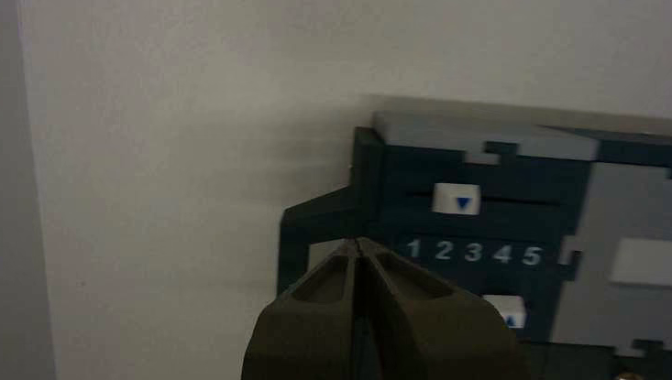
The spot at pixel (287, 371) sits 70 mm from the camera.
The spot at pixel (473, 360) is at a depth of 70 mm.
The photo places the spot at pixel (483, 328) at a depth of 75 mm.
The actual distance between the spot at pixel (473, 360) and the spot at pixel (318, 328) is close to 29 mm.
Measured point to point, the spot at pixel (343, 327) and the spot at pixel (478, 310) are 28 mm apart.
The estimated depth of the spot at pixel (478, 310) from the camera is 82 mm.
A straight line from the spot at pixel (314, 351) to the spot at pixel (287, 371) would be 6 mm long.
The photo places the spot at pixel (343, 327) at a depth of 77 mm.
